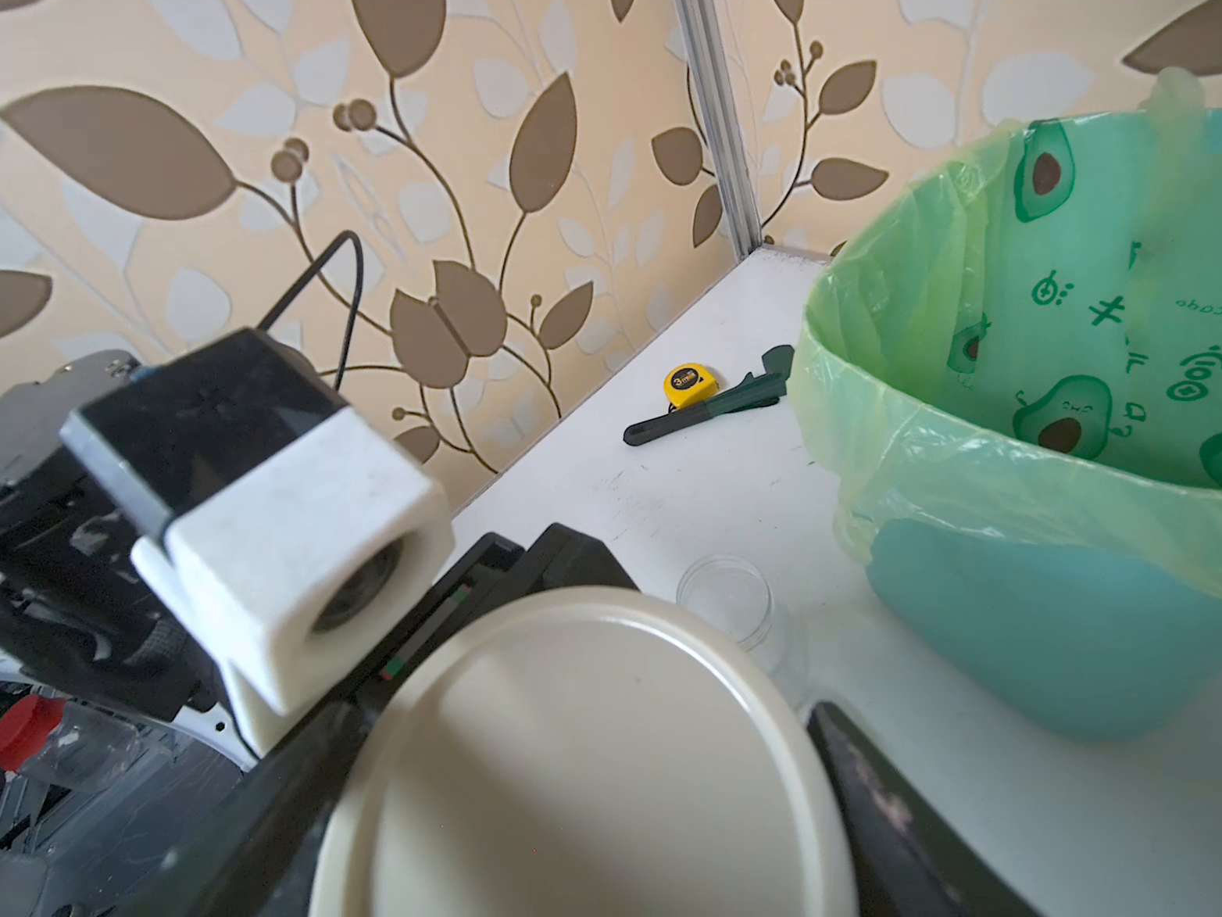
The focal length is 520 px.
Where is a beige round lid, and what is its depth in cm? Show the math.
Location: (586, 768)
Endpoints: (362, 752), (814, 752)
Size in the image = 814 - 362 = 452 px
Actual size ≈ 7.2 cm
Depth = focal length * actual size / size in the image = 520 * 7.2 / 452 = 8.3 cm
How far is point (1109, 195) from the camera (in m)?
0.29
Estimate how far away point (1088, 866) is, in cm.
28.9
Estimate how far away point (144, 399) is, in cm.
8.5
